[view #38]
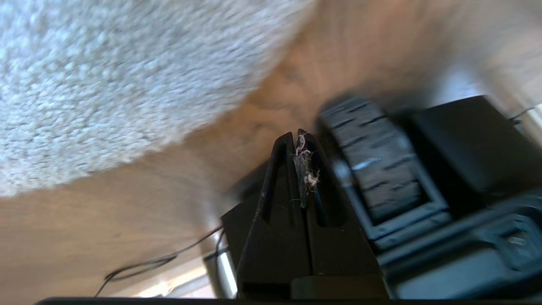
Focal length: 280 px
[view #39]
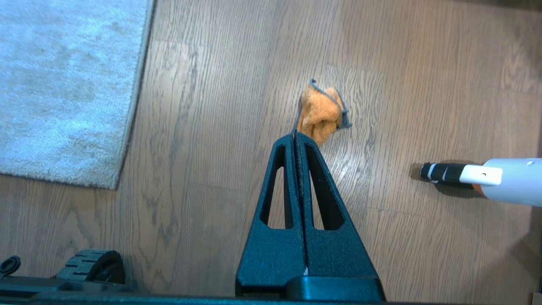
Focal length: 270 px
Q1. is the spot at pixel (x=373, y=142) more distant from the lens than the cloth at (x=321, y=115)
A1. Yes

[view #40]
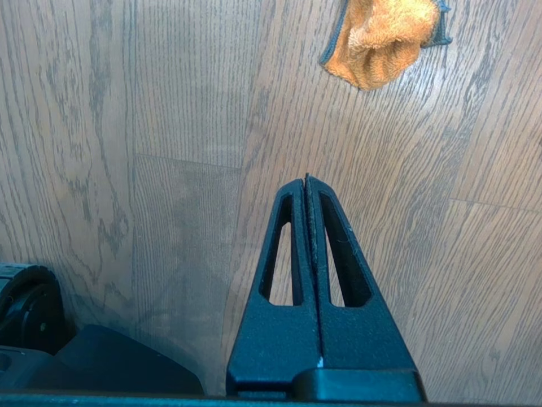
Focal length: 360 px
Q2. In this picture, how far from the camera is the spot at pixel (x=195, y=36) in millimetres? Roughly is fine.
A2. 382mm

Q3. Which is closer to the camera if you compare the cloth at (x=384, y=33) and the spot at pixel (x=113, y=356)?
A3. The cloth at (x=384, y=33)

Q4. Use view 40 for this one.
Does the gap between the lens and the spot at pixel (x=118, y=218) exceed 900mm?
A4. No

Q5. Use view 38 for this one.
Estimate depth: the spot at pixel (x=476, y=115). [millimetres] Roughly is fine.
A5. 346mm

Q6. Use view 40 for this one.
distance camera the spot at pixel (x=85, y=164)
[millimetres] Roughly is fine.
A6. 437mm

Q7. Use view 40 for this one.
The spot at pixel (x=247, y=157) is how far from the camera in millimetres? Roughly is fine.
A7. 427mm

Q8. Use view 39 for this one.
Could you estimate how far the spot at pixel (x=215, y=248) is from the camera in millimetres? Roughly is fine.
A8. 567mm

